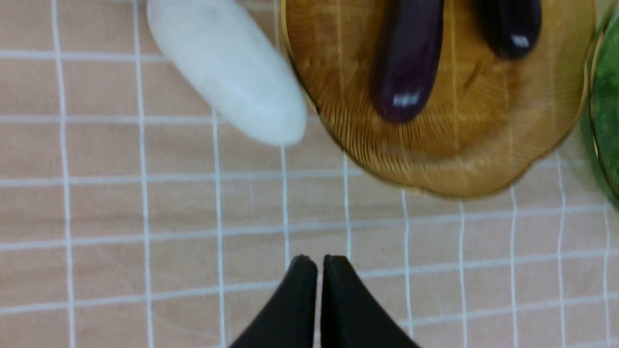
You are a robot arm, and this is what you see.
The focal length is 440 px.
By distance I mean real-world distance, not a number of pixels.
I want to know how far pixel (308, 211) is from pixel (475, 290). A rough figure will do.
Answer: 15 centimetres
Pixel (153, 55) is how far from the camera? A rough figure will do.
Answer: 30 centimetres
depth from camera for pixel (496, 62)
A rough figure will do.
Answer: 36 centimetres
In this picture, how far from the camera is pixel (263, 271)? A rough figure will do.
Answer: 31 centimetres
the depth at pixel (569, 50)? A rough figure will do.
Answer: 34 centimetres
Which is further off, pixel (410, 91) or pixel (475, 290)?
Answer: Pixel (475, 290)
